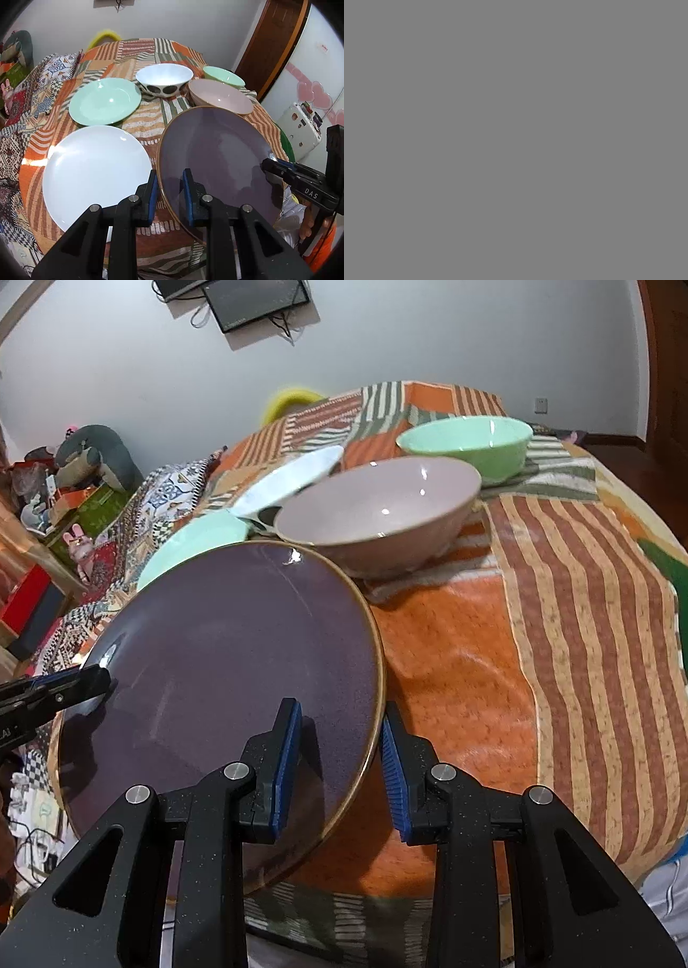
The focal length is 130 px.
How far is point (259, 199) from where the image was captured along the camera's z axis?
0.134 metres

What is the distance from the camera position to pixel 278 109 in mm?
1046

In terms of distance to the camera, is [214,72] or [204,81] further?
[214,72]

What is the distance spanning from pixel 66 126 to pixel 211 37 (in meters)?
2.017

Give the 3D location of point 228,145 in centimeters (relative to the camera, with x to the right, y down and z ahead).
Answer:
(8.0, 0.9, 17.6)

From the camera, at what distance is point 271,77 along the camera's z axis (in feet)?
3.192

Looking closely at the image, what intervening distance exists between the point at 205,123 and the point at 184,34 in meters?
1.703

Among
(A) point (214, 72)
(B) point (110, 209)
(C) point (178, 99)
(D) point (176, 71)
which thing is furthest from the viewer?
(A) point (214, 72)

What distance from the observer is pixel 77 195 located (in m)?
0.151

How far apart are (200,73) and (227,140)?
0.338m

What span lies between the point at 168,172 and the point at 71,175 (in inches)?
6.89

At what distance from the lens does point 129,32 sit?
1026 mm

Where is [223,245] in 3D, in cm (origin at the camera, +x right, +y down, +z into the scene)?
(2.3, 4.7, 4.1)

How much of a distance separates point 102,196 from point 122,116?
158 millimetres

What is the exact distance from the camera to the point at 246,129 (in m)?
0.191

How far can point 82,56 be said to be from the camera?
50.7 centimetres

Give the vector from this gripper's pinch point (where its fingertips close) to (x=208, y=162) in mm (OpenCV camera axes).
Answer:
(44, -7, 24)

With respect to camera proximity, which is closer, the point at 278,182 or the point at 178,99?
the point at 278,182

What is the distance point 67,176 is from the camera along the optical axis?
0.163 m

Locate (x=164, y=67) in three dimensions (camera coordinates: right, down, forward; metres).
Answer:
(-0.024, -0.213, 0.352)

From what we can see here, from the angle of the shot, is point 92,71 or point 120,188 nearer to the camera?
point 120,188

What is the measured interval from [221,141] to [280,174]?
10.5 cm

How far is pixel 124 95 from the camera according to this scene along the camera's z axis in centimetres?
30.8

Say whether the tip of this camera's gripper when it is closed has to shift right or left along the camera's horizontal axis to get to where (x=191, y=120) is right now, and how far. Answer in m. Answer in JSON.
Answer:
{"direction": "right", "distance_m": 0.024}

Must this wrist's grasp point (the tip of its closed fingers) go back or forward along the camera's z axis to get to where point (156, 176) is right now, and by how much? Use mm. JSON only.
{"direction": "back", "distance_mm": 20}

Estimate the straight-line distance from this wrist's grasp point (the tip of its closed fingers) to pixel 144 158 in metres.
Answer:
0.081

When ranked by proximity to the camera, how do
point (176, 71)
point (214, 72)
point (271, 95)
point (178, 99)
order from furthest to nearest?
point (271, 95) → point (214, 72) → point (176, 71) → point (178, 99)
